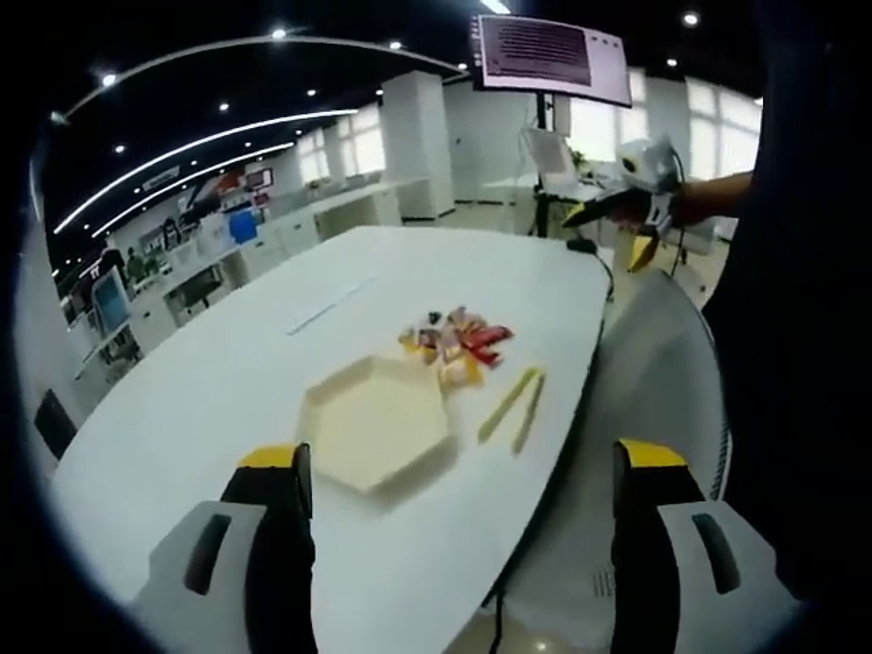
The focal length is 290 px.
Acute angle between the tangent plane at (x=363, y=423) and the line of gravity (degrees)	89 deg
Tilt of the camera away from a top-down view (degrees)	56 deg
